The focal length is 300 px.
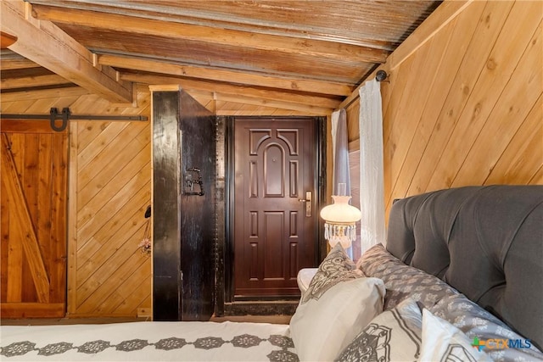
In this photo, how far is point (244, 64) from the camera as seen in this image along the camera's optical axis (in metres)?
2.41

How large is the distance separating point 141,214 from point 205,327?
2.21m

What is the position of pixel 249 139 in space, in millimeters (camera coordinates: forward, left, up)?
(3379, 252, 466)

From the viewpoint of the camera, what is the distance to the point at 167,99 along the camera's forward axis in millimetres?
2115

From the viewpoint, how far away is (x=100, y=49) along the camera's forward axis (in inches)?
92.9

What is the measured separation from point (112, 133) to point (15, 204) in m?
1.17

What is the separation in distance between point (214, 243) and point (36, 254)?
1.77 meters

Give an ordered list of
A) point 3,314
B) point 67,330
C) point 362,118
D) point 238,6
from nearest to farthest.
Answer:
point 67,330
point 238,6
point 362,118
point 3,314

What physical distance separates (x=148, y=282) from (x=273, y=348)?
2494 mm

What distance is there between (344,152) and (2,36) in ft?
7.85

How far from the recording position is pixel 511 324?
0.67m

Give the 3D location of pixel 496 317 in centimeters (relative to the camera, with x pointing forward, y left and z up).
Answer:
(71, -53, -32)

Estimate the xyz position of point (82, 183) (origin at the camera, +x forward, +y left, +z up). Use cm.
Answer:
(318, 199, -3)

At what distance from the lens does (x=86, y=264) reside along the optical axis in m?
3.17

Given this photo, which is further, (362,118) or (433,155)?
(362,118)

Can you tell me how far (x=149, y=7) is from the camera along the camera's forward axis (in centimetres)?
165

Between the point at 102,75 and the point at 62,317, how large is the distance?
246 centimetres

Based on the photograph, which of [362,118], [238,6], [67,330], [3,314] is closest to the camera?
[67,330]

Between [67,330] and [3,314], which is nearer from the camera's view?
[67,330]

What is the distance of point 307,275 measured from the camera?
2055 mm

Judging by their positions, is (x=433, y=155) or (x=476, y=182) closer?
(x=476, y=182)

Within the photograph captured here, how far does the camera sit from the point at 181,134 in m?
2.17

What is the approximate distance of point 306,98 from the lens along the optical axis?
3.02 metres
